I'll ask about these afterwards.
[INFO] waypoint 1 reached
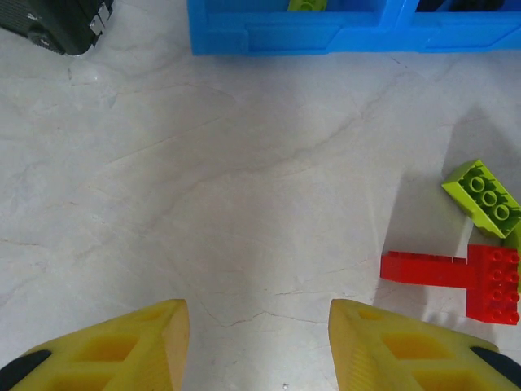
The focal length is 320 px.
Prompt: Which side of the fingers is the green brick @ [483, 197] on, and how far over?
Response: 19.5 cm right

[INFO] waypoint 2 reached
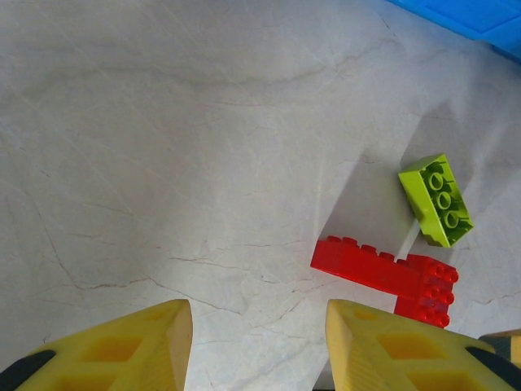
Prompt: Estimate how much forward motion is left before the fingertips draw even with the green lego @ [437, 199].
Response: 14.0 cm

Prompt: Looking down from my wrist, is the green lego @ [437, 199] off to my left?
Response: no

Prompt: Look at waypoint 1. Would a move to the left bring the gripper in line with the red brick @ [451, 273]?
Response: no

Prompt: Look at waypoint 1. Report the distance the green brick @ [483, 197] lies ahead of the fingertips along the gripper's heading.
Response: 17.5 cm

